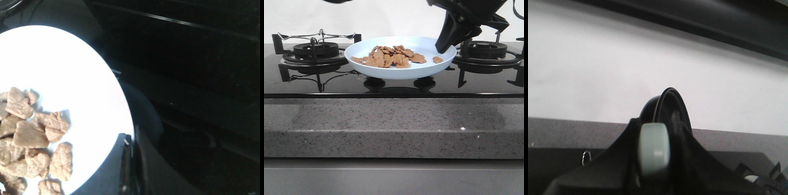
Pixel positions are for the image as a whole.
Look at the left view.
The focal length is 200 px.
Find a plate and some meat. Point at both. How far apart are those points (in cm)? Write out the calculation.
Plate: at (61, 61), depth ≈ 13.6 cm
Meat: at (28, 138), depth ≈ 14.1 cm
Gap across the image ≈ 5.9 cm
Depth gap = 14.1 - 13.6 = 0.5 cm
Total distance = √(gap across the image² + depth gap²) = √(5.9² + 0.5²) = 5.9 cm
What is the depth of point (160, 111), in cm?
17.9
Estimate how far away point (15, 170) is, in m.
0.139
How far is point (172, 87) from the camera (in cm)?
18.1
